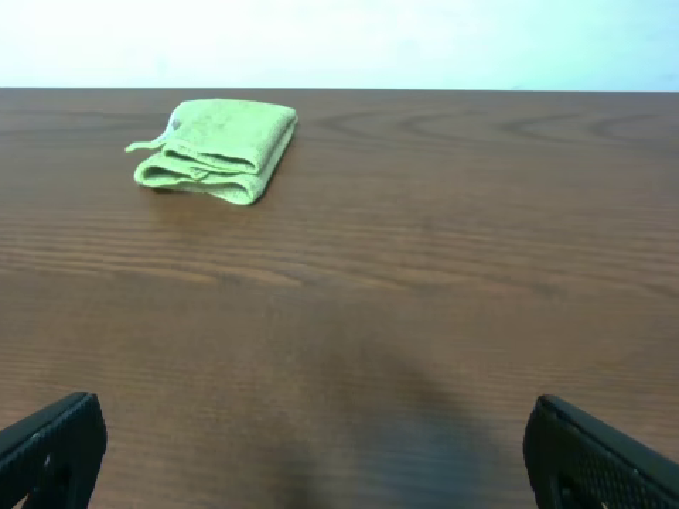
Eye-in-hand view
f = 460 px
Looking at this photo, what's the depth of point (x=125, y=30)?
57.4 centimeters
How far is point (x=473, y=439) to point (x=221, y=215)?
25.7 centimeters
what depth is point (x=473, y=439) at
24.4 centimeters
Give me the range from the camera to point (x=111, y=283).
32.2 centimeters
Looking at this photo, is point (x=573, y=67) or point (x=221, y=215) farther from where the picture was taken?
Point (x=573, y=67)
What depth does the camera see point (x=287, y=290) at?
32.1 centimeters
In this picture, how far from the camera is point (x=372, y=236)?
36.8 centimeters
